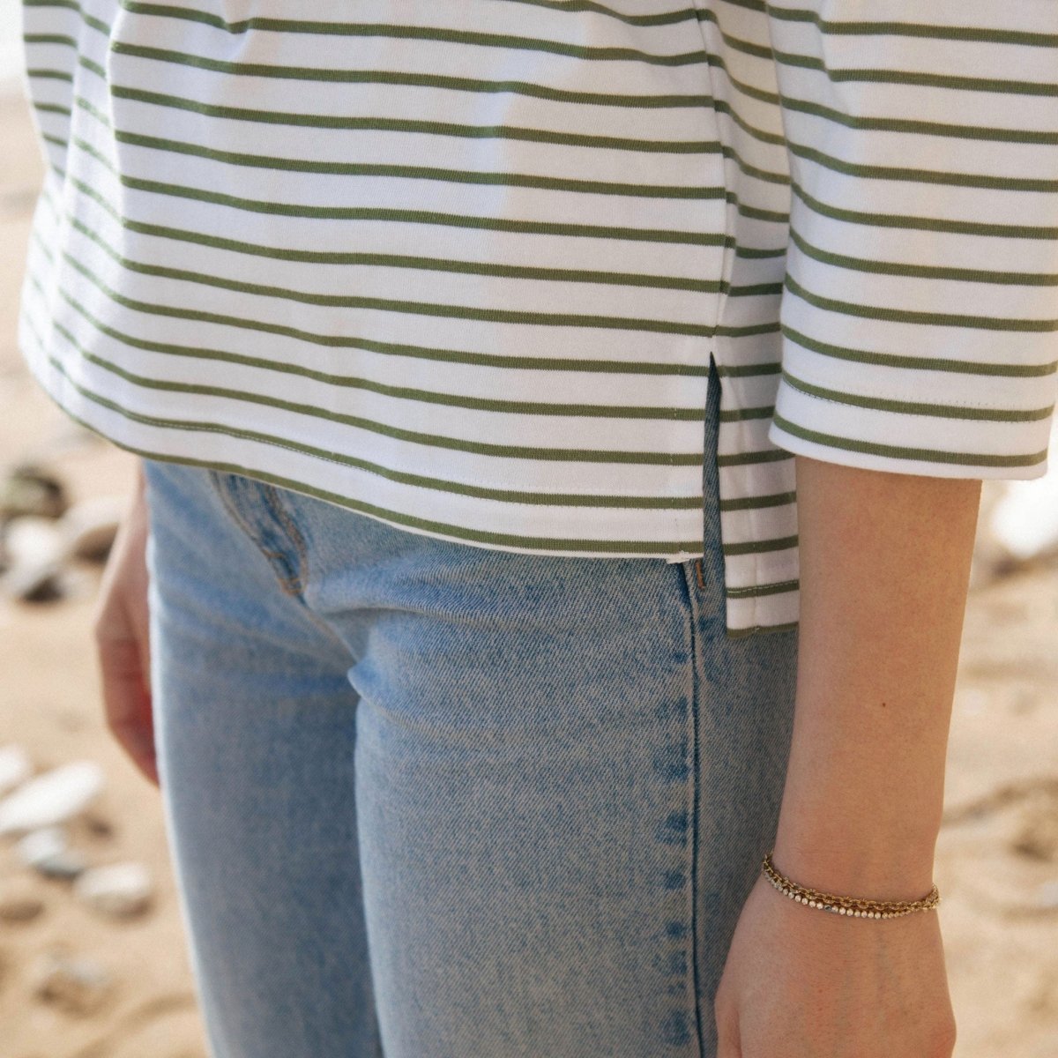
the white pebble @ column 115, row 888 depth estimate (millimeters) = 1457
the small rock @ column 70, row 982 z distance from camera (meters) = 1.358
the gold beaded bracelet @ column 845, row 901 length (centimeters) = 5.4
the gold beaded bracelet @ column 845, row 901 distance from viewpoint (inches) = 24.9
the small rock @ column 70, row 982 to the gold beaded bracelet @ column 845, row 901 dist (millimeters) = 862
